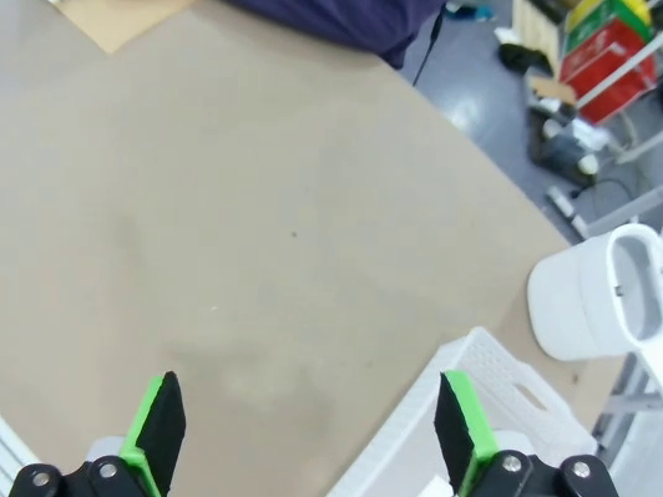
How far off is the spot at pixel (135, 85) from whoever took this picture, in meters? 0.449 meters.
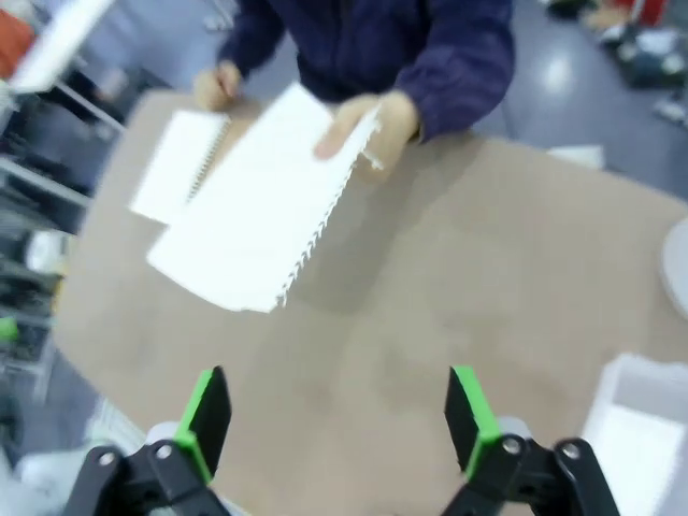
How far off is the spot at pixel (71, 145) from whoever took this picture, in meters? 2.398 meters.
